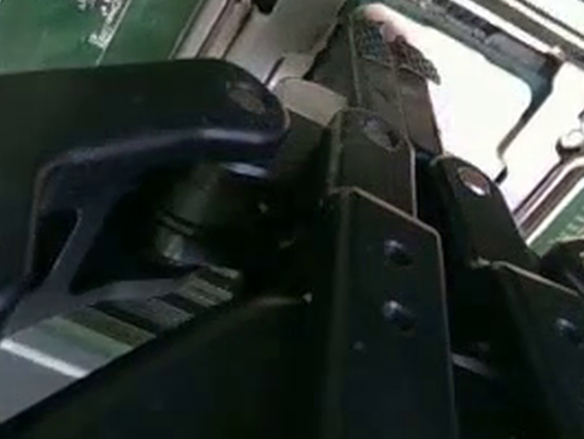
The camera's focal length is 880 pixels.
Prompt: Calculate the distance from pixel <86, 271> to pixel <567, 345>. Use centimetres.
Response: Roughly 5.3 centimetres in a straight line.

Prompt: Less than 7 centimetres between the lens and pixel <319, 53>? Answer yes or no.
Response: no

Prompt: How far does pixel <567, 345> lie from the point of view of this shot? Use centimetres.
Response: Pixel <567, 345> sits about 9.1 centimetres away.

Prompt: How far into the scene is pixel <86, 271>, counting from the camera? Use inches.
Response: Somewhere near 4.0 inches.

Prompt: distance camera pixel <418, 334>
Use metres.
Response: It's about 0.083 metres away.

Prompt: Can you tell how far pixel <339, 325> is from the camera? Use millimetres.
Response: Its depth is about 79 millimetres.

